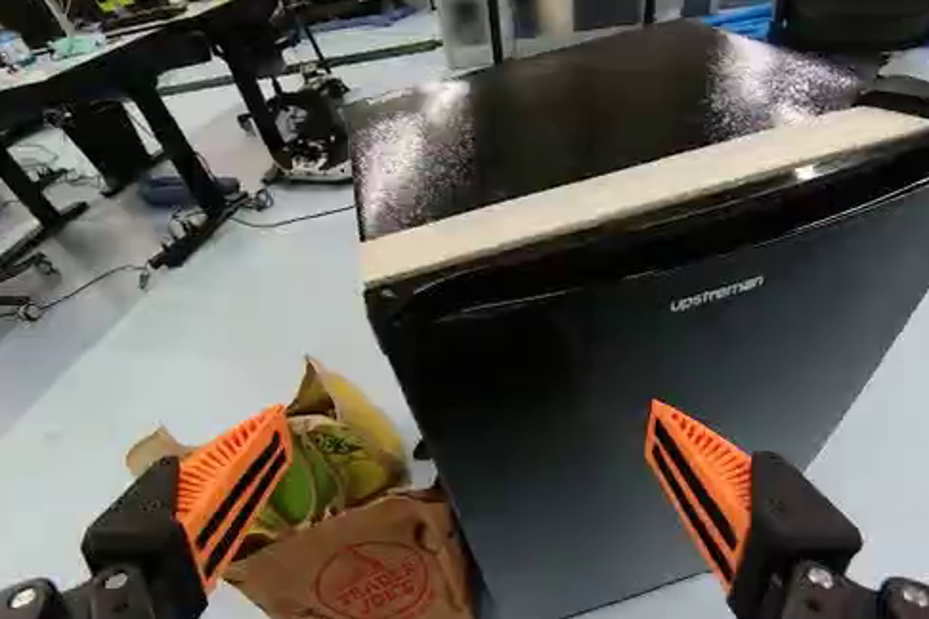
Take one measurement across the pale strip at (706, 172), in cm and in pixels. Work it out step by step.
True span ≈ 41.4 cm
Edge pixels: (360, 264), (918, 117)
Apparent span = √((918 - 360)² + (264 - 117)²) = 577 px
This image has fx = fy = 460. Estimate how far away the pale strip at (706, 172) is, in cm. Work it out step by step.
Depth = focal length × true span / apparent span = 460 × 41.4 / 577 = 33.0 cm
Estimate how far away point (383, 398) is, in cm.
124.9
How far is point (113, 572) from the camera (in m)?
0.103
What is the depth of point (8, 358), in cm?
172.6
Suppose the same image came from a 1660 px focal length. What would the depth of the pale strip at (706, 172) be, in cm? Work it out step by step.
Depth = focal length × true span / apparent span = 1660 × 41.4 / 577 = 119.1 cm
